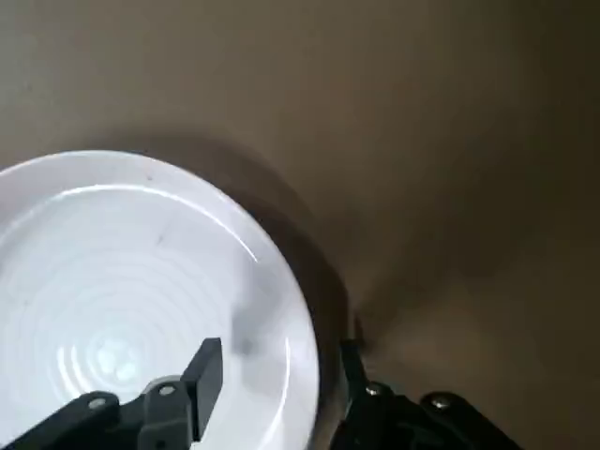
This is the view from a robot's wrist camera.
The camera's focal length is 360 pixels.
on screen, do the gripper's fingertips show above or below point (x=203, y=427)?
above
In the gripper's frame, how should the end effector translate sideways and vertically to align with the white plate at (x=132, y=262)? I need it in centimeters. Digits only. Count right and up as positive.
-6.7, 3.7
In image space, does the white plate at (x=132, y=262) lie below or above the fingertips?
above
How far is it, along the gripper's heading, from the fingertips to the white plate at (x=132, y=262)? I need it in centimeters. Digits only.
1.0
